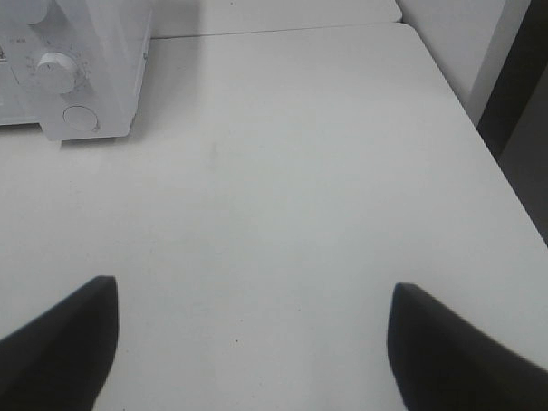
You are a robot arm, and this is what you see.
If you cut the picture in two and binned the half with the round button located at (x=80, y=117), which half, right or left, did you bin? Left.
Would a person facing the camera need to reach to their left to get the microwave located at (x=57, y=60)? No.
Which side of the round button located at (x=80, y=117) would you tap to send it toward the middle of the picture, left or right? Left.
